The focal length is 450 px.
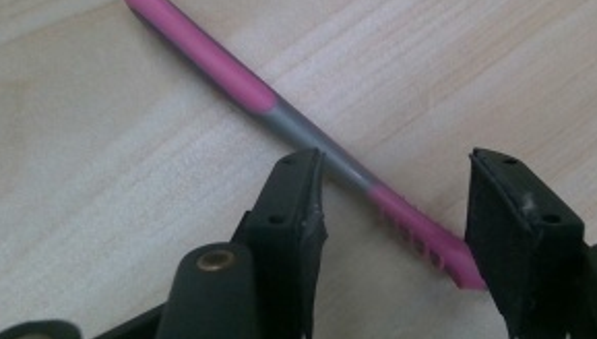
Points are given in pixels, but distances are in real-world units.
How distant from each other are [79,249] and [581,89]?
14.7 cm

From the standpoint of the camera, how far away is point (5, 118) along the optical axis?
122mm

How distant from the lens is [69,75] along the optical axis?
0.404 ft

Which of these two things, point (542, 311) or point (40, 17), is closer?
point (542, 311)

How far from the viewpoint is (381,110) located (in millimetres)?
125

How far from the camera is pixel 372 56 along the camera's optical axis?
4.97 inches

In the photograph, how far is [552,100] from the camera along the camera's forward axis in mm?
126

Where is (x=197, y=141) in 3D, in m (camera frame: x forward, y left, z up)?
(0.122, 0.026, 0.007)

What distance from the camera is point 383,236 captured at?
12.1 cm

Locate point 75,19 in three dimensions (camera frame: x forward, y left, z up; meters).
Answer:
(0.125, 0.058, 0.040)

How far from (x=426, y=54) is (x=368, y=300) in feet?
0.23

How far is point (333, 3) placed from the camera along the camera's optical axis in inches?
5.02

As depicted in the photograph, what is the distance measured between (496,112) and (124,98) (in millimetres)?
103

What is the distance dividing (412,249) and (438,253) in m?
0.02

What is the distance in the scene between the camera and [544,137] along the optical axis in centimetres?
12.5

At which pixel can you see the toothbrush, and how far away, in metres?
(271,100), 0.112 metres

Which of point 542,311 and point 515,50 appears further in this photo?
point 515,50
